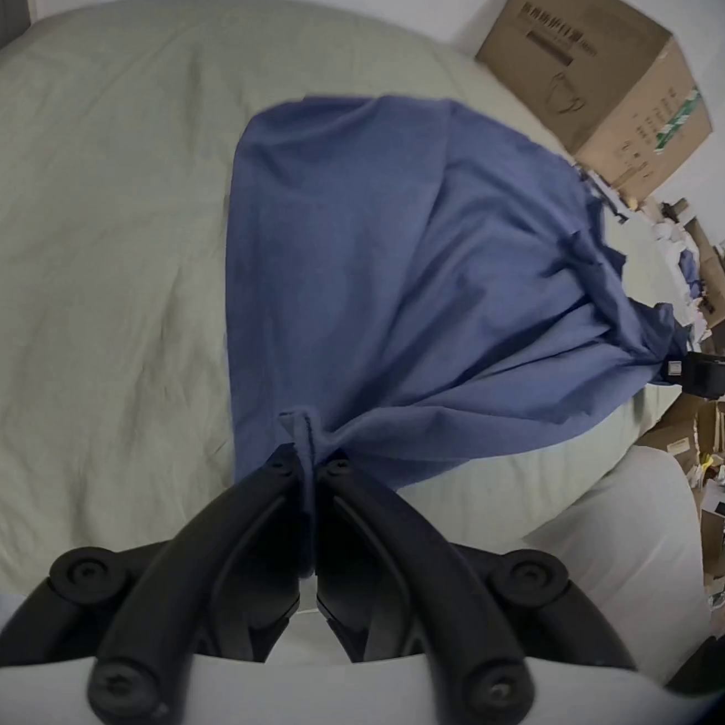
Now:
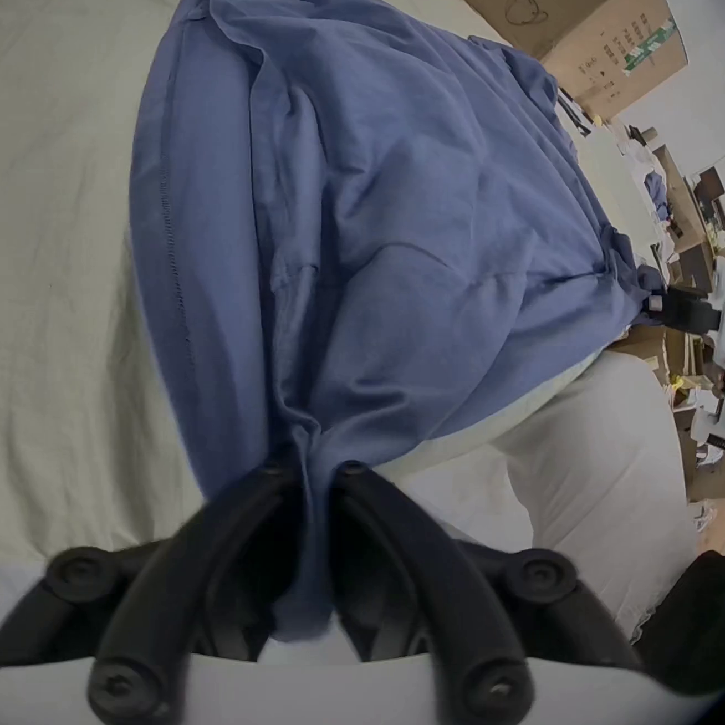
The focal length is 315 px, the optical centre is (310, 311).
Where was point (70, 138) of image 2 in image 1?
[148, 220]
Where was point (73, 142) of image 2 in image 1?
[152, 225]
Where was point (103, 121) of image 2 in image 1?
[180, 208]
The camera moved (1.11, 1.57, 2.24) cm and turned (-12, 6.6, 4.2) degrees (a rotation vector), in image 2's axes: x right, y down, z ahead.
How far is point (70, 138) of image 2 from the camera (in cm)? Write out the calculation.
Same point in image 1: (148, 220)
Lens distortion: too large to triangulate
Estimated depth ≈ 13.1 cm
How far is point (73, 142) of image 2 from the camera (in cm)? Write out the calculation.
Same point in image 1: (152, 225)
Lens distortion: too large to triangulate
Estimated depth ≈ 13.2 cm
